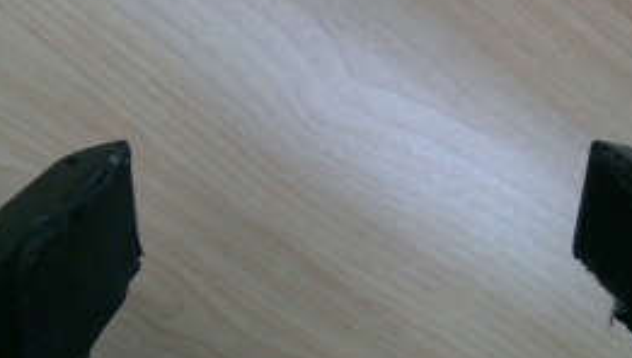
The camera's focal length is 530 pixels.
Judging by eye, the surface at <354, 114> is 22 centimetres from the camera.
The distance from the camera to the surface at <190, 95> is 22 centimetres.
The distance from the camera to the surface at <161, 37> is 22 centimetres.
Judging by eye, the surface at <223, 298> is 21 centimetres from the camera.
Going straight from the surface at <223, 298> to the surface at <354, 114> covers 9 centimetres.
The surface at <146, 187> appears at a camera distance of 22 centimetres.
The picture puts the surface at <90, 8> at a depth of 22 centimetres.
